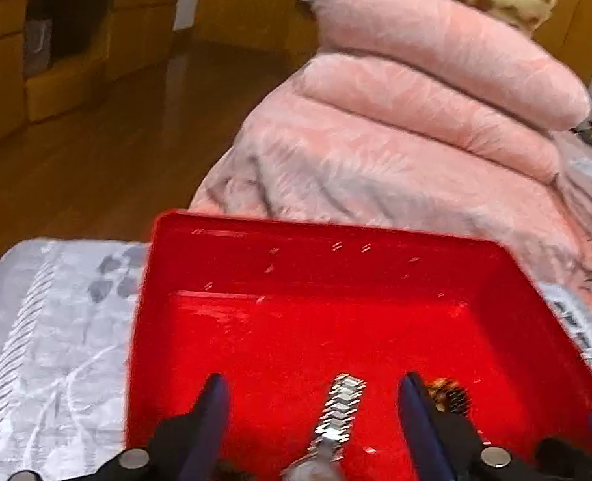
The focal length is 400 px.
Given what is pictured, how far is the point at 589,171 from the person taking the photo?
0.900 meters

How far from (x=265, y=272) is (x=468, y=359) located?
16.2 centimetres

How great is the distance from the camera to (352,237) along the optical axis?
25.3 cm

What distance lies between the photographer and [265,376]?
0.225 metres

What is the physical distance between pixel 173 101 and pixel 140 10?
641 mm

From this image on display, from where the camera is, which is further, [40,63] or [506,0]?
[40,63]

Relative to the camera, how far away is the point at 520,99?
2.334 feet

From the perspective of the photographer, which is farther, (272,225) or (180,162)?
(180,162)

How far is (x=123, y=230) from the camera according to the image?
1.064 metres

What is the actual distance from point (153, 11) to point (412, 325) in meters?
2.448

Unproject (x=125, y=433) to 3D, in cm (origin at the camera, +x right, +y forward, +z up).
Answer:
(-5.8, 11.4, -6.3)

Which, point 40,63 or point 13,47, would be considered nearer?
point 13,47

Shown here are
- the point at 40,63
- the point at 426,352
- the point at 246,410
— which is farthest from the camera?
the point at 40,63

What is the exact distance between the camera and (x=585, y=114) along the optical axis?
2.271ft

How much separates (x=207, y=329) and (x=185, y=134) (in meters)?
1.536

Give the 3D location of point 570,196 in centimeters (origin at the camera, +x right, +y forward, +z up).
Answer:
(62.5, 75.9, 11.5)

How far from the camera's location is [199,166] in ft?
4.706

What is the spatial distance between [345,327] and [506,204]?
22.65 inches

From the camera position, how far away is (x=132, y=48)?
196.3 centimetres

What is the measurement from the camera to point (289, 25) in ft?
10.640

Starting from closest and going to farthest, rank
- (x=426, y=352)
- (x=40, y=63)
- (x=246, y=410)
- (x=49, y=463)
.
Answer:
(x=49, y=463) → (x=246, y=410) → (x=426, y=352) → (x=40, y=63)

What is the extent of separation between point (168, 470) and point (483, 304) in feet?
0.938

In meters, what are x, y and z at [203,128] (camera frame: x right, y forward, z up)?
(-0.412, 1.713, 0.504)
